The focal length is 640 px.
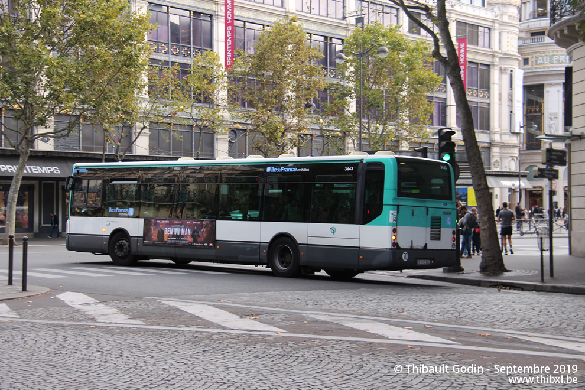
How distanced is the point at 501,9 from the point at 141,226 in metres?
53.0

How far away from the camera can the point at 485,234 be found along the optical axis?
15.6m

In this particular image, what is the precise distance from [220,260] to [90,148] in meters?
23.6

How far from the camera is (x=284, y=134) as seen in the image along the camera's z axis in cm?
3828

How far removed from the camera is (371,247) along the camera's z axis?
13.8 m

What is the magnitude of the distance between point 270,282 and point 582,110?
12304 millimetres

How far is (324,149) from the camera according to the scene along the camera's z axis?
157ft

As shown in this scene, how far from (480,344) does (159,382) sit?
3484 millimetres

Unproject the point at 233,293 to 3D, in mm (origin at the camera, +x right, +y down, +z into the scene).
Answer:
(-1059, 1764, 11469)

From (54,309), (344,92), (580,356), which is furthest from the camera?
(344,92)

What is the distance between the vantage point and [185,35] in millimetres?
41594

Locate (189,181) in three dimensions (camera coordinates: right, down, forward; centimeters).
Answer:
(-276, -37, 1720)

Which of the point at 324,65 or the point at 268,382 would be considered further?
the point at 324,65

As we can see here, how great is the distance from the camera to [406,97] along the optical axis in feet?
141

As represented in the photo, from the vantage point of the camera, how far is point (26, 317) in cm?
880

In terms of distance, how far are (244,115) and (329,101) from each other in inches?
363

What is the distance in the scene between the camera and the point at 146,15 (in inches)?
1207

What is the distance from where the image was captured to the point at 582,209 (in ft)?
65.6

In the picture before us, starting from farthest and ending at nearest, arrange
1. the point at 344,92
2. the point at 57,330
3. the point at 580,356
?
1. the point at 344,92
2. the point at 57,330
3. the point at 580,356

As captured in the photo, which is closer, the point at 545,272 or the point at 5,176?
the point at 545,272

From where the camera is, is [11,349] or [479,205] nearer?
[11,349]

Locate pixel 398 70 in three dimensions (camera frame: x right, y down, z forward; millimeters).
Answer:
(6914, -8108, 41938)

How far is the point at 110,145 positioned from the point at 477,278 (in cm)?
2691
